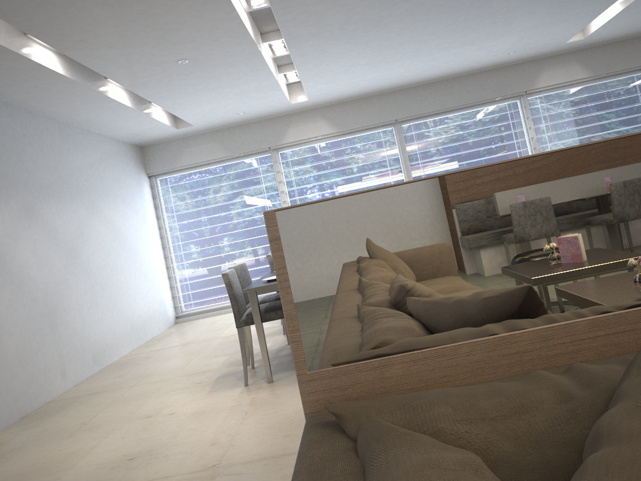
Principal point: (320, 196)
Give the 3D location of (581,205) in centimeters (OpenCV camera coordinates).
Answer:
(49, 2, 105)

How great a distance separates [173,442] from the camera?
9.44 feet

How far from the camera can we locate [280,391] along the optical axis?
134 inches

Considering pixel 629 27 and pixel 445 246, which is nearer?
pixel 445 246

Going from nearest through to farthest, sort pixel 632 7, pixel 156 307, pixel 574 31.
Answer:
pixel 632 7, pixel 574 31, pixel 156 307

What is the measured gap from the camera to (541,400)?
0.79 meters

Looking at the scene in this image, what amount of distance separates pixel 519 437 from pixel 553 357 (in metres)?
0.33

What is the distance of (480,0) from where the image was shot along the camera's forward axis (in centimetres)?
463

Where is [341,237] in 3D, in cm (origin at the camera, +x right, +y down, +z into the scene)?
(4, 8, 107)

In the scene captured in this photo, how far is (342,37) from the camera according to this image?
483 cm

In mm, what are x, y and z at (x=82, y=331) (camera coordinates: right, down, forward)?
(-2232, 1262, 5186)

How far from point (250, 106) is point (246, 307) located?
3124mm

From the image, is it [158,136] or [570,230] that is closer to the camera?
[570,230]

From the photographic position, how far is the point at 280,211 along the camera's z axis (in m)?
1.08

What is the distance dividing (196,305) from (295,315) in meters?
7.05

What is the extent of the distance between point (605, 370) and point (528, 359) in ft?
0.67

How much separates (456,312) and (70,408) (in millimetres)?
3905

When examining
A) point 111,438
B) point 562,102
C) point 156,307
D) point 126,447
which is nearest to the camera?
point 126,447

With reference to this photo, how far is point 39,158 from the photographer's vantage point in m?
5.08

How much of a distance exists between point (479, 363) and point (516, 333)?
0.09 m

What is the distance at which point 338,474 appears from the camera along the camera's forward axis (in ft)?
2.46

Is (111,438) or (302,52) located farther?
(302,52)

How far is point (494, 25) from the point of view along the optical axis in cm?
546
